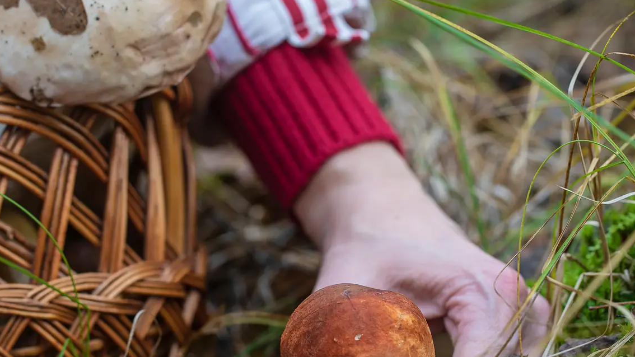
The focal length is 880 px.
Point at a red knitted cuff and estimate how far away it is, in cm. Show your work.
Pixel: (299, 114)
Opposite edges: (229, 127), (373, 102)
Span in the image = sqrt((373 - 229)^2 + (127 - 102)^2) = 146 px
Physical span: about 8.0 cm
Distance from the camera = focal length * physical span / span in the image = 880 * 8.0 / 146 = 48.2 cm
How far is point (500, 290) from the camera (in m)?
0.384
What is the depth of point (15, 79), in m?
0.360
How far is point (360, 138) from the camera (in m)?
0.474
